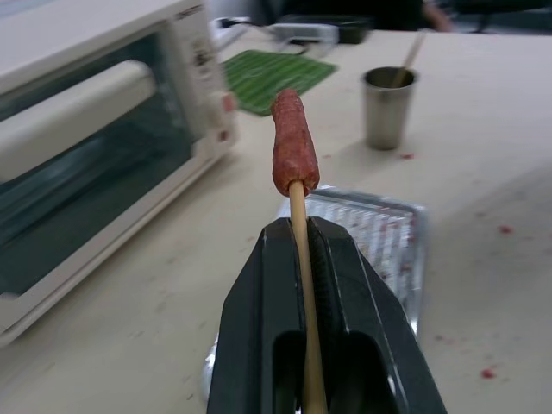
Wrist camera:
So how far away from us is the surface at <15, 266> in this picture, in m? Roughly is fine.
0.26 m
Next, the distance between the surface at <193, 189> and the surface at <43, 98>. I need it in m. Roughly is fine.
0.19 m
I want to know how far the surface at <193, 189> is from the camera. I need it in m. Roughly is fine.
0.40 m
